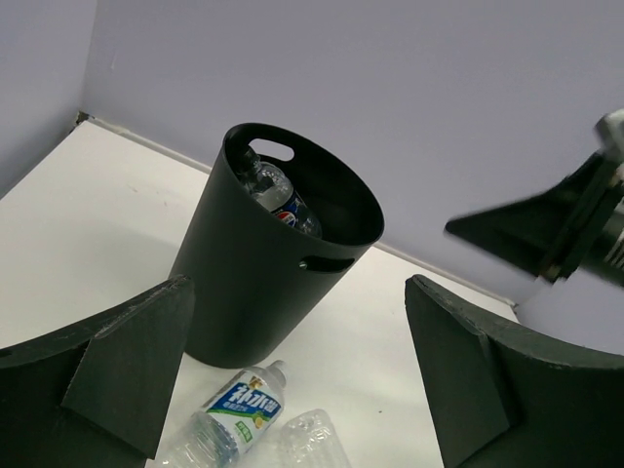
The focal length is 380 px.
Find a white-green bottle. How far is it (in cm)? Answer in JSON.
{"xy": [235, 418], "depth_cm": 37.5}
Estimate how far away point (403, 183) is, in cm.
82.3
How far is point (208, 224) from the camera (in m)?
0.374
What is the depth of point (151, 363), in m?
0.112
